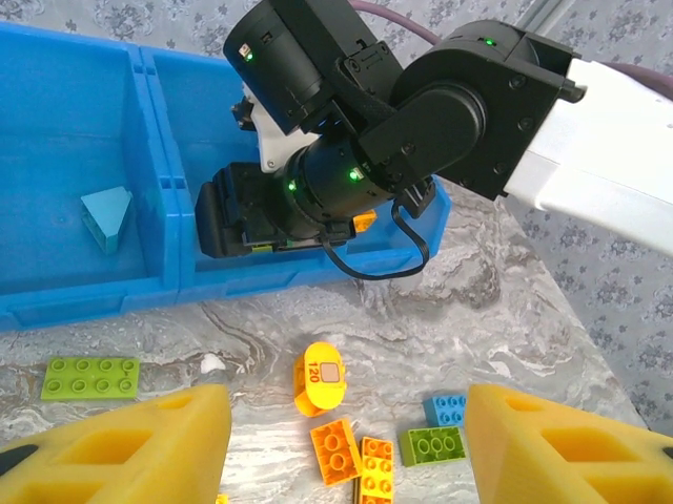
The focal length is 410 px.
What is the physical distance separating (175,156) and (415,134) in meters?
0.230

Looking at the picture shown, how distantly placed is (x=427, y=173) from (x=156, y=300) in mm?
255

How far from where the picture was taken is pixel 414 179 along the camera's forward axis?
20.2 centimetres

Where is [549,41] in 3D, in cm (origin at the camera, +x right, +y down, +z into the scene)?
(10.0, -10.2, 19.6)

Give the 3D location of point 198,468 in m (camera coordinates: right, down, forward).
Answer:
(-0.027, 0.040, 0.076)

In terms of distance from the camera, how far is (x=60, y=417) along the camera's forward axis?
0.304 m

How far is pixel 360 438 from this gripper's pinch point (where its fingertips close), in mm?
338

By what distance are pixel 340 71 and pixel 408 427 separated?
357 millimetres

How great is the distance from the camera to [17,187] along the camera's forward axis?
1.235 ft

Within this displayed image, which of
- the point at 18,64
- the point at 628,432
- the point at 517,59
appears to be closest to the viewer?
the point at 628,432

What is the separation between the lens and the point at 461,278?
58.9 cm

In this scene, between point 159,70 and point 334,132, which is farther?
point 159,70

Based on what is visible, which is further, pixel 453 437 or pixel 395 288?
pixel 395 288

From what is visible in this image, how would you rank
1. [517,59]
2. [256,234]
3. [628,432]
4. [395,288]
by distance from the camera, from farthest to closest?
[395,288] → [256,234] → [517,59] → [628,432]

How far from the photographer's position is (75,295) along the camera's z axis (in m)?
0.301

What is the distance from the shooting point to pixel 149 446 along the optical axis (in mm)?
63

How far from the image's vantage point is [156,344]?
0.361m

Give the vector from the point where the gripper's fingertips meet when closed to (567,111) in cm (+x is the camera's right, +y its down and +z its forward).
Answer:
(9.2, -9.3, 7.6)

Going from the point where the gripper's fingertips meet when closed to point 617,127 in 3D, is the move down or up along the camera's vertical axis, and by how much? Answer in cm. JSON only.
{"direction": "up", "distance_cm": 8.6}

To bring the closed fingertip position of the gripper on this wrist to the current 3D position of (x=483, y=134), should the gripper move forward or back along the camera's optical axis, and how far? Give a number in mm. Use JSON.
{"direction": "forward", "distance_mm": 90}

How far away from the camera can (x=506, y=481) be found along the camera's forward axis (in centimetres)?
7.1

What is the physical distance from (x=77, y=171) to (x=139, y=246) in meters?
0.104

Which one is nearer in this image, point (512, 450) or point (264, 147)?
point (512, 450)

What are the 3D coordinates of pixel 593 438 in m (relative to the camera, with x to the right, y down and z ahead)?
(0.042, 0.031, 0.068)

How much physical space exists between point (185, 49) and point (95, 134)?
21.7cm

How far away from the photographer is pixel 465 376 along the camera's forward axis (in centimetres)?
49.7

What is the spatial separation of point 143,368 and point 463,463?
332mm
